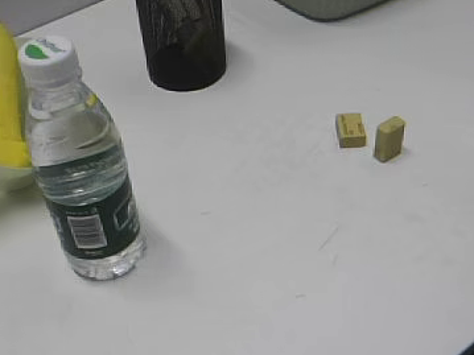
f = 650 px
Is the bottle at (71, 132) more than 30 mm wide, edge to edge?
Yes.
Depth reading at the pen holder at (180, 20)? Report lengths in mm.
The depth is 569 mm.
